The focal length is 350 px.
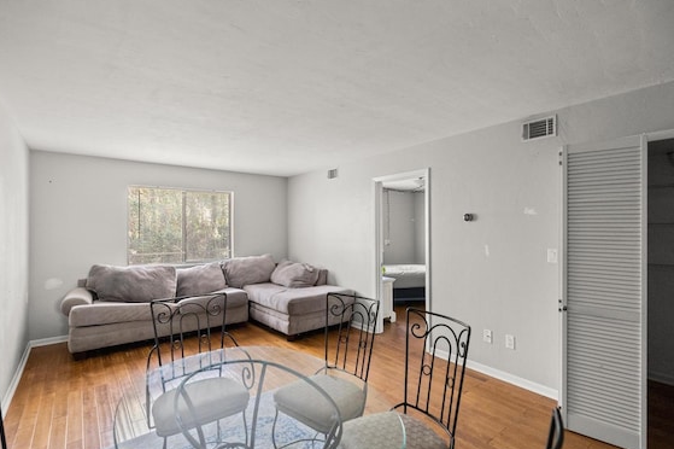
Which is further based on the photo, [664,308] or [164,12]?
[664,308]

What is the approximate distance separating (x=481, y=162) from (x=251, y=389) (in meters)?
2.80

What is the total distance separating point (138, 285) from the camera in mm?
4476

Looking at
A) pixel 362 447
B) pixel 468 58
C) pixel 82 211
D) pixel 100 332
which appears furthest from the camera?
pixel 82 211

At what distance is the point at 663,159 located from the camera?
9.89 feet

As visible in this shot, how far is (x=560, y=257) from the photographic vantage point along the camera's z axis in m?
2.47

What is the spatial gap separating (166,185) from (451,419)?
490cm

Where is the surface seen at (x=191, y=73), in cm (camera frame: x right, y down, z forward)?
(-91, -95, 225)

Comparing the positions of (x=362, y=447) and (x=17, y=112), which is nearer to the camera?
(x=362, y=447)

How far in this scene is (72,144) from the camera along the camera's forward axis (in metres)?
4.12

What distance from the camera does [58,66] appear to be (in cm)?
220

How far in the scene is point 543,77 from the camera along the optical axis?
2.23m

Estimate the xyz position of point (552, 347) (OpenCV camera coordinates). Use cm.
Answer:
(181, 102, 279)

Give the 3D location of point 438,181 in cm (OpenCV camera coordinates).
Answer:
(112, -47, 374)

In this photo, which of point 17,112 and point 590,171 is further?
point 17,112

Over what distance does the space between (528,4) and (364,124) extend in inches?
74.7

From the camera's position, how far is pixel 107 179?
4.92 m

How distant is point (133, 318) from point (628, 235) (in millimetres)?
4791

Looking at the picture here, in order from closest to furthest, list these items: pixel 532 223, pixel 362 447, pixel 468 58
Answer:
pixel 362 447
pixel 468 58
pixel 532 223

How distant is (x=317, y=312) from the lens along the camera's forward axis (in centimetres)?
465

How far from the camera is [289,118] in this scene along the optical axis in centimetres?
316

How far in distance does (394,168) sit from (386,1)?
2.87 m

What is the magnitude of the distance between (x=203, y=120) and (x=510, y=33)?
2.54 metres
